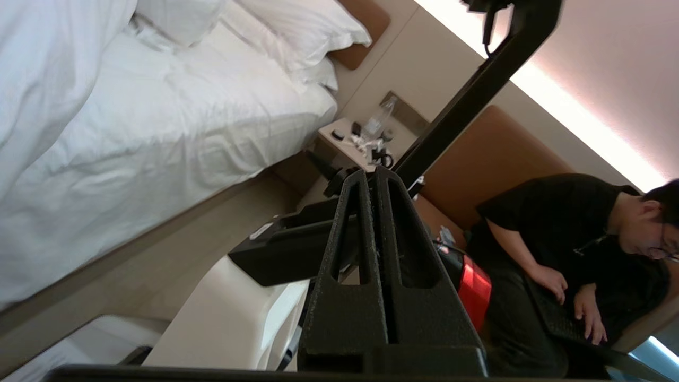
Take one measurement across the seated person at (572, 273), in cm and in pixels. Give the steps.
Actual span ≈ 55.2 cm
Edges: (572, 173), (572, 338)
Span in pixels = 338 − 173 = 165 px
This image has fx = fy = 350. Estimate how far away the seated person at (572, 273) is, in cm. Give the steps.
Depth = focal length × actual span ÷ span in pixels = 350 × 55.2 ÷ 165 = 117.1 cm
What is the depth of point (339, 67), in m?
1.665
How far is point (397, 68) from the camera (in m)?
1.593
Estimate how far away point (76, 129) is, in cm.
47.3
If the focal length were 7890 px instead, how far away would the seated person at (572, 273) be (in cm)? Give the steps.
Depth = focal length × actual span ÷ span in pixels = 7890 × 55.2 ÷ 165 = 2639.6 cm
